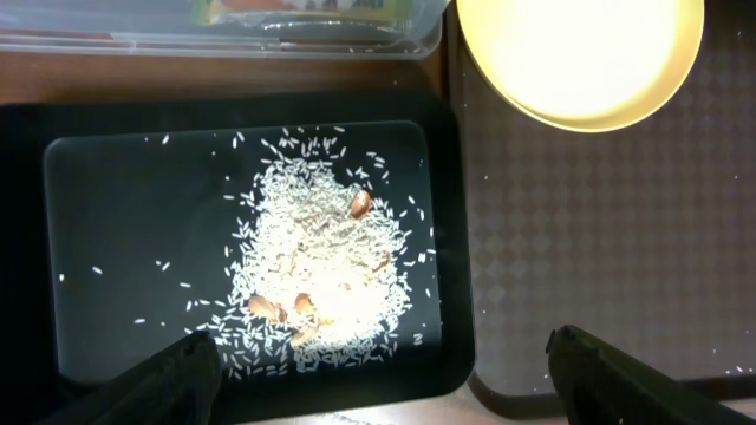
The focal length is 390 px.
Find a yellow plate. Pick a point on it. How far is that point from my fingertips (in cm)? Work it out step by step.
Where the fingertips would meet: pixel (376, 349), depth ≈ 9.5 cm
Yellow plate: pixel (579, 59), depth ≈ 28.2 cm
Ahead = object depth - fingertip depth = 28.2 - 9.5 = 18.7 cm
Right of the fingertips ≈ 14.8 cm
Down from the fingertips ≈ -14.8 cm
Distance = sqrt(ahead^2 + right^2 + down^2) = sqrt(18.7^2 + 14.8^2 + (-14.8)^2) = 28.1 cm
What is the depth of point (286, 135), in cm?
25.6
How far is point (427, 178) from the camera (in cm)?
26.8
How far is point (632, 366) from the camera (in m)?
0.07
